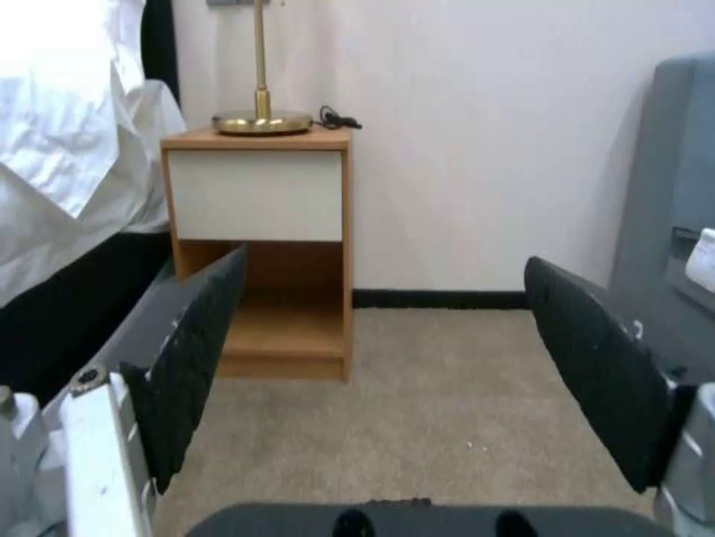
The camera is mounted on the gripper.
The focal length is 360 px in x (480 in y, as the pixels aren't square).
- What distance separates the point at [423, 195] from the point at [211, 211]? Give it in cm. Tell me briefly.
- Straight line: 61.5 cm.
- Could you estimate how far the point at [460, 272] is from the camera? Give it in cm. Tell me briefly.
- About 116.5 cm from the camera.
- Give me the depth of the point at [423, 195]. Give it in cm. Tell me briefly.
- 111.1 cm or so.
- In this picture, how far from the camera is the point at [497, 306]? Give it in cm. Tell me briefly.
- Depth: 118.7 cm.
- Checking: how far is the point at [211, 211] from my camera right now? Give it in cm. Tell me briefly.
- It's about 78.2 cm away.
